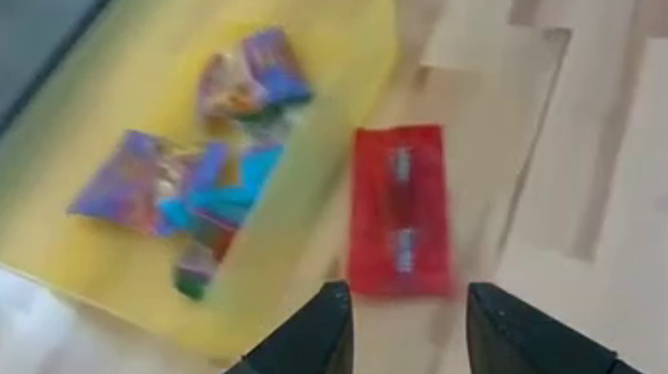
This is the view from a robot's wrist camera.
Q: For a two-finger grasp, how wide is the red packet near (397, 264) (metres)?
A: approximately 0.052 m
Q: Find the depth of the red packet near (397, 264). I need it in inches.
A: approximately 12.5 in
